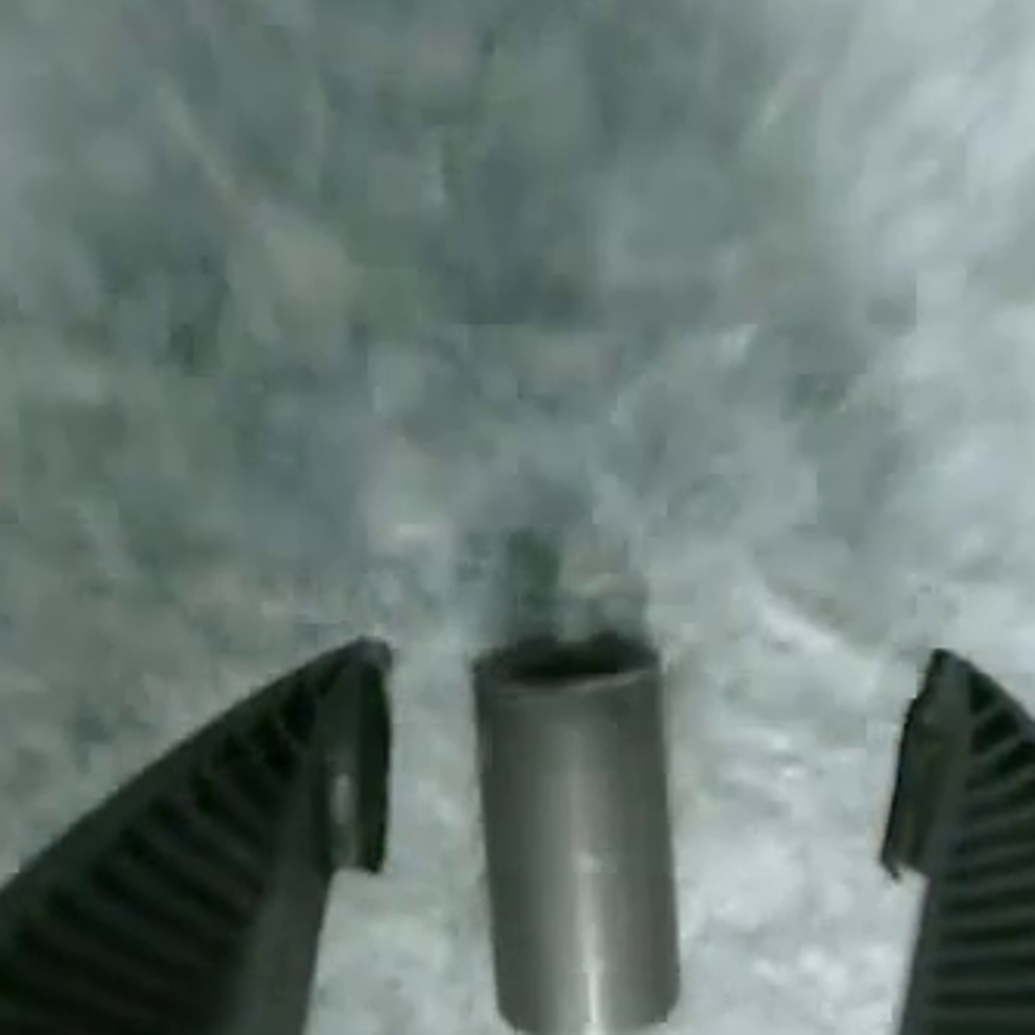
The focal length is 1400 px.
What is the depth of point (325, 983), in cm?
13.9
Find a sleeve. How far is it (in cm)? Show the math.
Location: (578, 843)
Edges: (485, 842), (672, 831)
Size in the image = √((672 - 485)² + (842 - 831)²) = 187 px
Physical size ≈ 1.7 cm
Depth = focal length × physical size / size in the image = 1400 × 1.7 / 187 = 12.7 cm
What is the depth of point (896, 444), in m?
0.136
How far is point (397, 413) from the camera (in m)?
0.135
